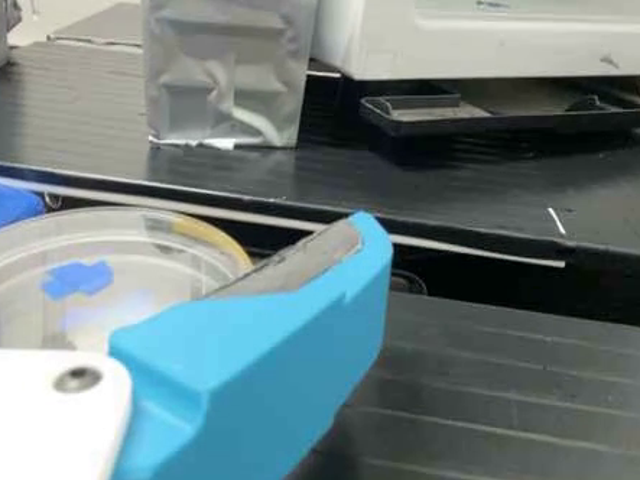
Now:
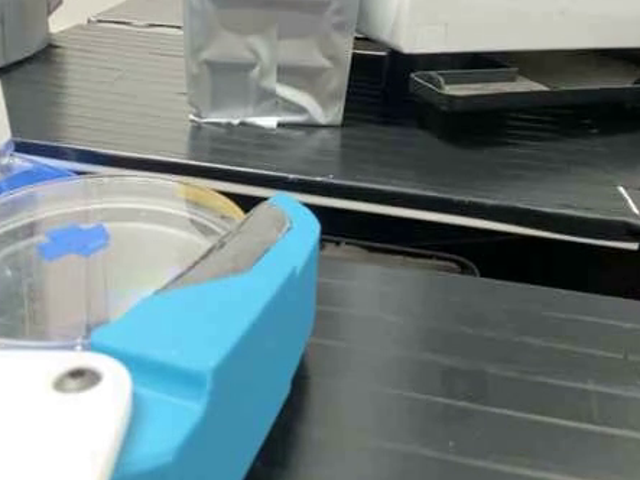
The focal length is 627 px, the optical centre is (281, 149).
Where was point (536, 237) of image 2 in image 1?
[469, 255]
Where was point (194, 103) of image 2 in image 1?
[153, 125]
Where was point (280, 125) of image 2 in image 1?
[237, 146]
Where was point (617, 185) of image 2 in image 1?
[548, 207]
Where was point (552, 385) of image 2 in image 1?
[478, 394]
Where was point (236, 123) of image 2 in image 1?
[194, 145]
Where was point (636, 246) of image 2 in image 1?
[562, 264]
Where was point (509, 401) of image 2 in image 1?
[439, 410]
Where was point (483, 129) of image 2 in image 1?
[429, 152]
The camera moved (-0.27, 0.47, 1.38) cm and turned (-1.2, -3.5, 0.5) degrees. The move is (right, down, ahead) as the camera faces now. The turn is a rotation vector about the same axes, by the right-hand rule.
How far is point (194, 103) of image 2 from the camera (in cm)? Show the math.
In image 1: (153, 125)
Lens distortion: small
Corrected for the turn = (153, 125) rotated by (1.2, 3.5, -0.5) degrees = (192, 113)
Disparity in y = 113 - 103 = 10 px
Pixels from centre = 113 - 149 = -36 px
Depth = (focal length · move down - pixels from centre · move ahead) / disparity = (627 · 0.47 - (-36) · 1.38) / 10 = (294.69 - (-49.68)) / 10 = 344.37 / 10 = 34.4 cm
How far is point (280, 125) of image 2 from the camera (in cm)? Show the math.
In image 1: (237, 146)
Lens distortion: small
Corrected for the turn = (237, 146) rotated by (1.2, 3.5, -0.5) degrees = (275, 133)
Disparity in y = 133 - 125 = 8 px, too small to triangulate
Depth by eye ≈ 35.5 cm
